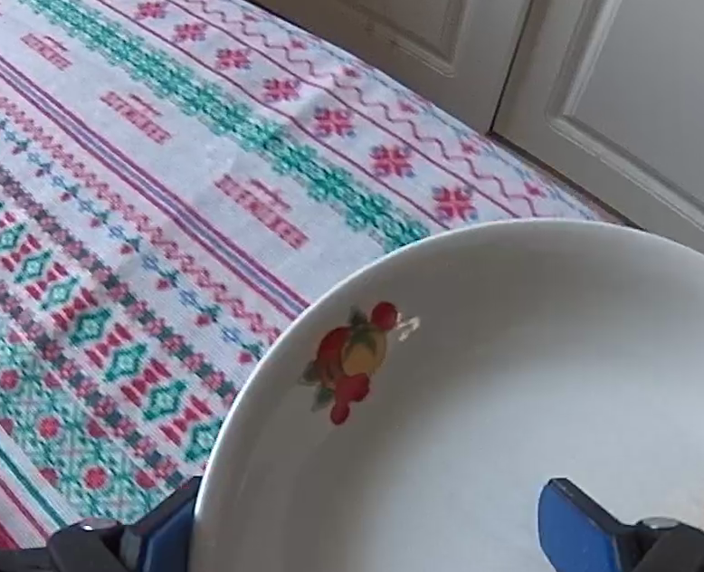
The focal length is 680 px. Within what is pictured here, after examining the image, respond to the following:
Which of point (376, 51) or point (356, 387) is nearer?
point (356, 387)

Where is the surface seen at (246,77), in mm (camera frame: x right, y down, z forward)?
(-43, -85, 263)

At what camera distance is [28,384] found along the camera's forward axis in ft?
0.620

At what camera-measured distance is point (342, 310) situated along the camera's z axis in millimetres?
153

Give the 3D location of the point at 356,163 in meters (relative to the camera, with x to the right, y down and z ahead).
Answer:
(0.002, -0.045, 0.243)

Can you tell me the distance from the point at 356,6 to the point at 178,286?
78.9 cm

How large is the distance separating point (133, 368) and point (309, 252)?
6.8 cm

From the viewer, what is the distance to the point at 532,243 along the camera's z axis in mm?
163

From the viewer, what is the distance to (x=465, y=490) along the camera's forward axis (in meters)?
0.152

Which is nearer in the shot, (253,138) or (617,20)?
(253,138)

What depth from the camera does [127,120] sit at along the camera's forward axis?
0.248 m

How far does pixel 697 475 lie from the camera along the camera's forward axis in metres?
0.156

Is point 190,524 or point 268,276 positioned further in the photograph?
point 268,276

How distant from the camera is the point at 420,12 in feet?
2.689

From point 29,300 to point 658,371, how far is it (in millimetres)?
192

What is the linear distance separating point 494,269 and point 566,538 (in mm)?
68

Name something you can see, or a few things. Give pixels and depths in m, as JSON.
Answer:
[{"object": "patterned tablecloth", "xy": [48, 156], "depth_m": 0.238}, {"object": "white deep plate", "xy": [536, 408], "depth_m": 0.162}]

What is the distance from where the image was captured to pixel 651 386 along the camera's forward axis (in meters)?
0.164
